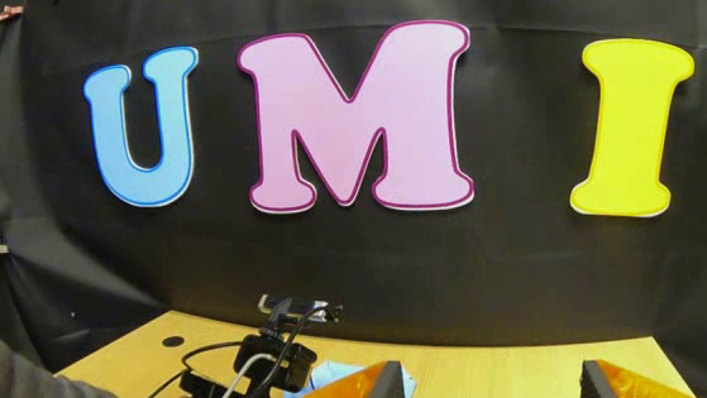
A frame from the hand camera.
What is the direct line distance between the point at [689, 292] and the point at [377, 4], in millimeters? Just the number.

751

What is the direct line distance between the point at [684, 278] and the point at [442, 307], in millimeters? Just the number.

429

What is the direct line distance between the point at [345, 84] and the point at [467, 38], in millimeters? Just the number.

185

Which is more close to camera, the point at [442, 307] or the point at [467, 38]?

point at [467, 38]

Depth reading at the point at [605, 167], in millimeters? Just the number.

492

Distance of the point at [689, 292] from camera < 400mm?

No.

